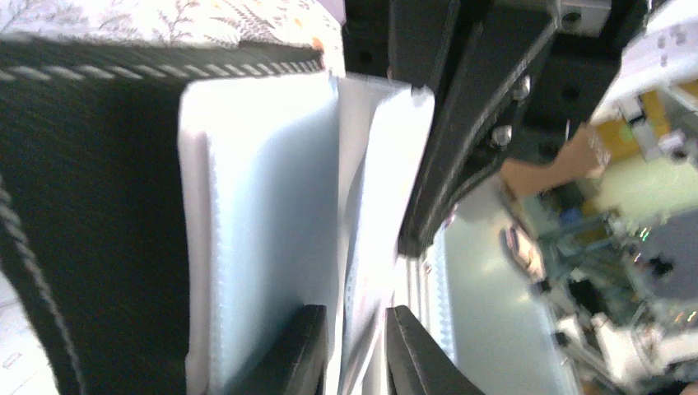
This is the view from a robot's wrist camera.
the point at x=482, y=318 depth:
20.2 in.
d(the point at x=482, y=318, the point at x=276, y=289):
19.8 in.
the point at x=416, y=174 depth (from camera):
3.7 in.
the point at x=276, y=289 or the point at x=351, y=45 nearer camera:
The point at x=276, y=289.
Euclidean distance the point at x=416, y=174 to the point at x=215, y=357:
2.5 in.
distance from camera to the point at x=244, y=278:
2.8 in.
